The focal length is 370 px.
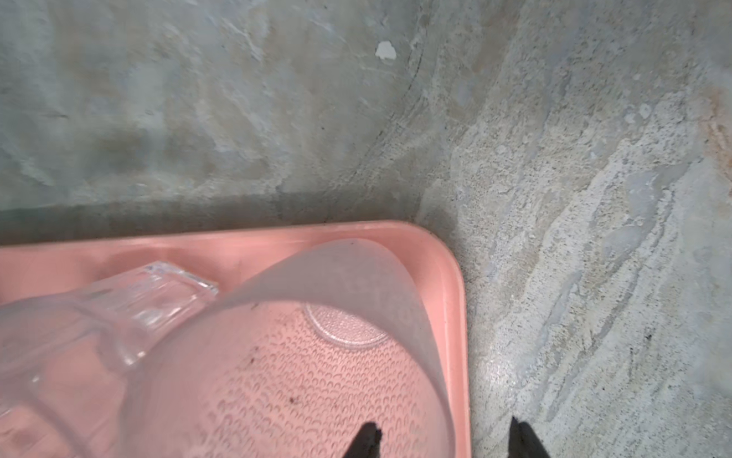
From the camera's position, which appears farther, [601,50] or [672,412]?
[672,412]

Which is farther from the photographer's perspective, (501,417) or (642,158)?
(501,417)

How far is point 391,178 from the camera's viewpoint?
176 mm

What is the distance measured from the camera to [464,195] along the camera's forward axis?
0.567 ft

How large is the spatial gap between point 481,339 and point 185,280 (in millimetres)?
145

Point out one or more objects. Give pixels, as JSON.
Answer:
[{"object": "frosted dimpled glass", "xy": [270, 391]}]

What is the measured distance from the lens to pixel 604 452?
0.191m

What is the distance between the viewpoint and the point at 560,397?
188 mm

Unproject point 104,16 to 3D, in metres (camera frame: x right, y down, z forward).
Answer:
(-0.104, -0.082, 0.179)

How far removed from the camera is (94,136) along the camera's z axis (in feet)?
0.625

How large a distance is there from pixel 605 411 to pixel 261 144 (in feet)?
0.724

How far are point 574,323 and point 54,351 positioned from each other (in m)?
0.200

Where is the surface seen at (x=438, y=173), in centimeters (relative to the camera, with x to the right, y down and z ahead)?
(3.6, -2.4, 17.2)

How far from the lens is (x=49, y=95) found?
7.45 inches

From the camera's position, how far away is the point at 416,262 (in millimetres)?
178

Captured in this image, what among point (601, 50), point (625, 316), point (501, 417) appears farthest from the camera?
point (501, 417)

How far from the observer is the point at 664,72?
0.148 meters

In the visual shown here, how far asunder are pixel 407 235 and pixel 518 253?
0.186 feet
